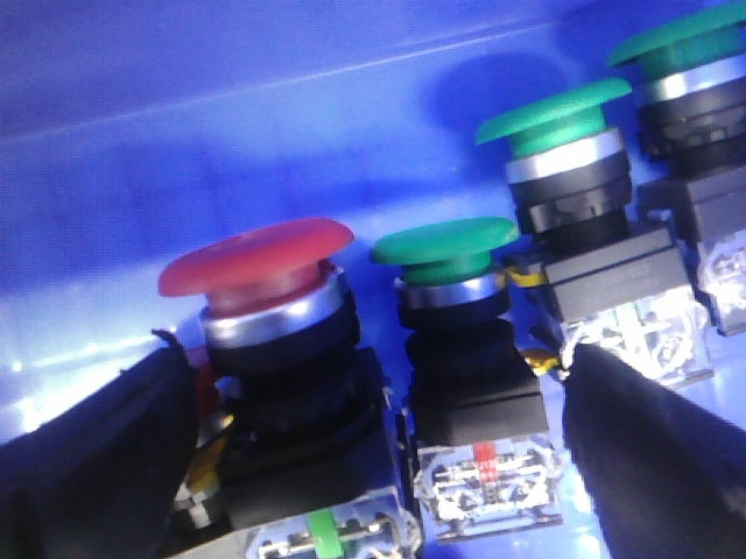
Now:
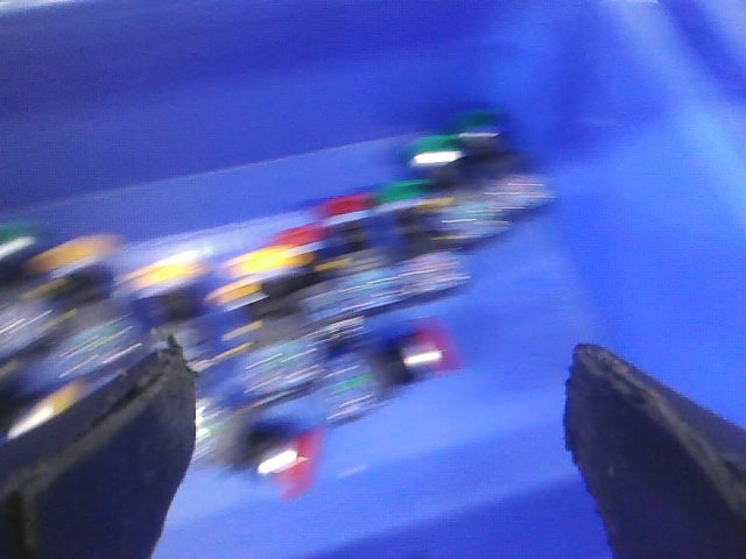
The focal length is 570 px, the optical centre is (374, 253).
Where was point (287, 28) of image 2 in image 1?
out of view
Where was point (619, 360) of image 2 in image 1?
on the gripper
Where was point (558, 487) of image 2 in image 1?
out of view
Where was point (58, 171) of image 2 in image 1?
out of view
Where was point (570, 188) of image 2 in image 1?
out of view
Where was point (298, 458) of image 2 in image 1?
out of view
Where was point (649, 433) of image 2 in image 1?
on the gripper
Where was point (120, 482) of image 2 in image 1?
on the gripper
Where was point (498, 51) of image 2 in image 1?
out of view
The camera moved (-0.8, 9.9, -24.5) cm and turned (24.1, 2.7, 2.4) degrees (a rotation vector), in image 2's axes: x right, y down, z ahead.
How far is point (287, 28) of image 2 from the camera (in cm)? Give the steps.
Match in image 1: out of view, so can't triangulate
Estimated depth ≈ 30.0 cm
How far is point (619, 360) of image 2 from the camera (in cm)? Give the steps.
Match in image 1: it moves with the camera, so can't triangulate
Estimated depth ≈ 9.3 cm
